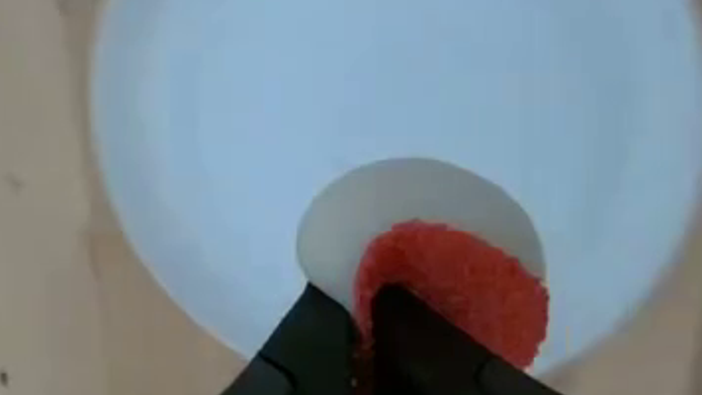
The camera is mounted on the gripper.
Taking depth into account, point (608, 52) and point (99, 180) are 8.2 inches apart.
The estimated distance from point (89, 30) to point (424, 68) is 5.3 inches.
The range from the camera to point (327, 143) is 9.4 inches.
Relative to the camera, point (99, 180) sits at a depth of 10.9 inches.
